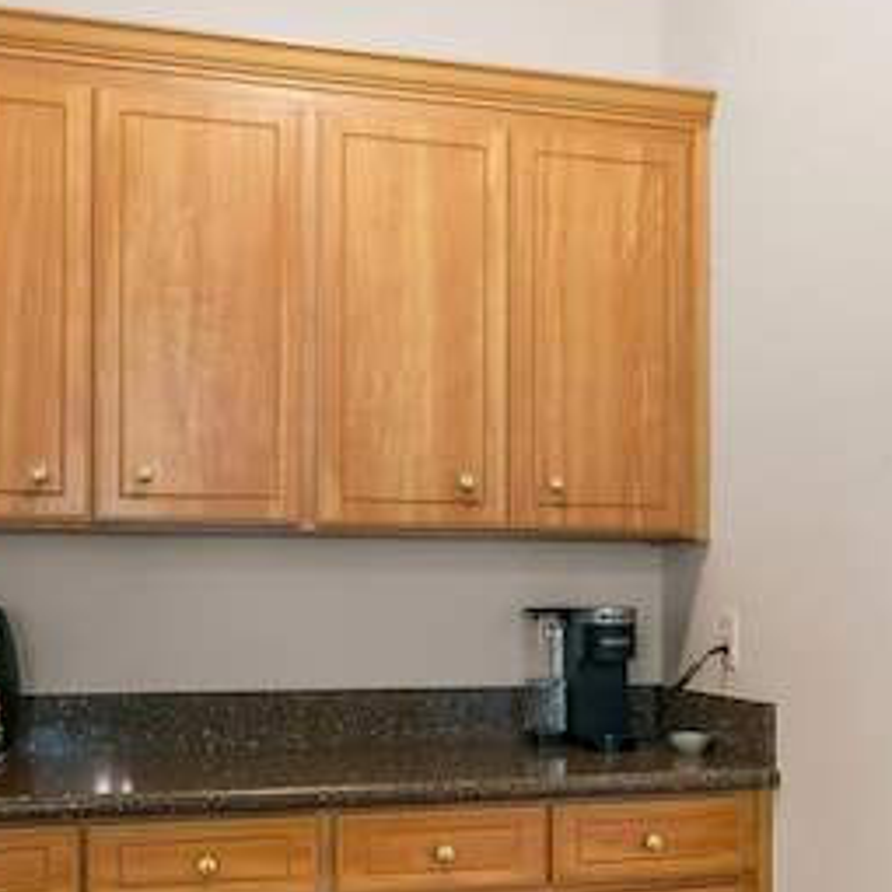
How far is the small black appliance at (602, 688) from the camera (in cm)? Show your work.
Edge pixels: (602, 605), (602, 751)
True size ~ 32.2 cm
Apparent size = 751 - 605 = 146 px
Focal length ~ 1250 px
Distance = focal length * true size / apparent size = 1250 * 32.2 / 146 = 275.7 cm
